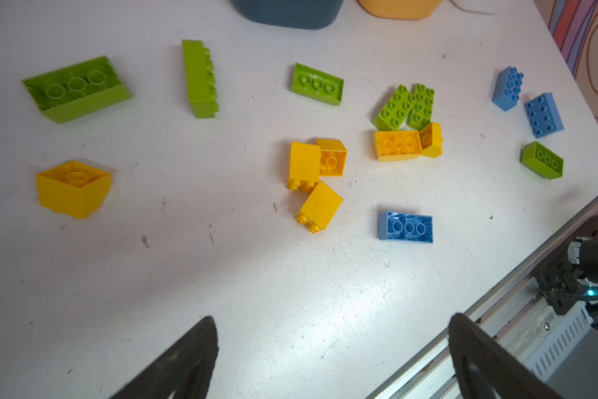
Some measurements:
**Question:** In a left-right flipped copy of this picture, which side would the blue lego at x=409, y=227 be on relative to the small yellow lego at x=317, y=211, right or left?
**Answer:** left

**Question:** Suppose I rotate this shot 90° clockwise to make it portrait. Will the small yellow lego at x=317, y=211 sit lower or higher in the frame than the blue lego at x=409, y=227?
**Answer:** higher

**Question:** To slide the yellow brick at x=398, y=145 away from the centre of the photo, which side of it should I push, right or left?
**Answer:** left

